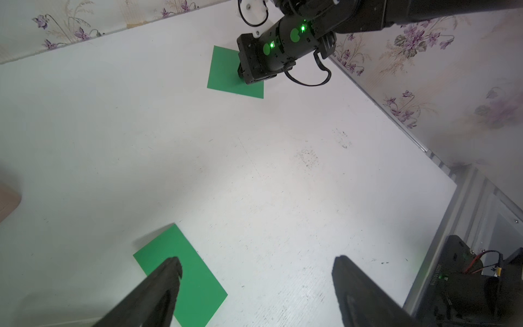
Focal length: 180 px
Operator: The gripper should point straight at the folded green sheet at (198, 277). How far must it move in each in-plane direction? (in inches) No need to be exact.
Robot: 3 inches to the left, then 6 inches down
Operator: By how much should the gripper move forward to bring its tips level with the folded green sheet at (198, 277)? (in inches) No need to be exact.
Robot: Approximately 4 inches
